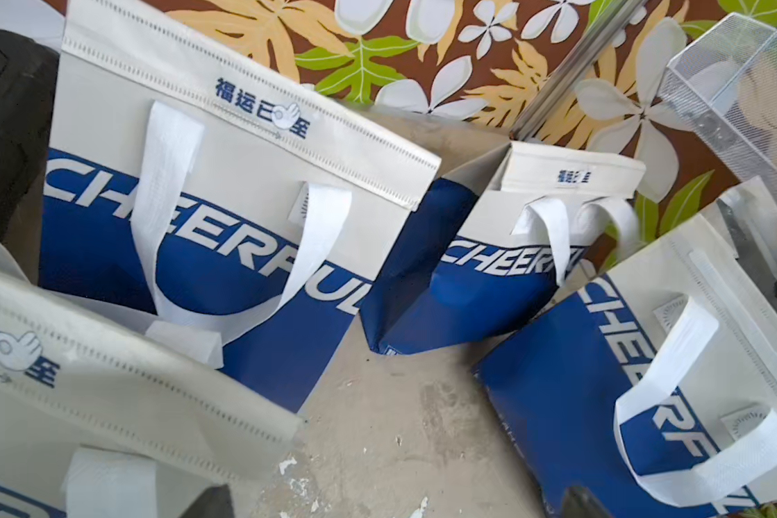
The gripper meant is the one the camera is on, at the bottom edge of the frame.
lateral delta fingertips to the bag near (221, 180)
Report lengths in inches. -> left 4.0 inches
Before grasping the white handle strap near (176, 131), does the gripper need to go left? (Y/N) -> Y
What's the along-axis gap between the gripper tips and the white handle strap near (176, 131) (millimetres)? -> around 177 millimetres
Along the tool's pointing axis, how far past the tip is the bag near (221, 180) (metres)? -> around 0.196 metres
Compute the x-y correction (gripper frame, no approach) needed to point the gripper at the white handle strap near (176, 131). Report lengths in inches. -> left 4.5 inches, then up 1.2 inches
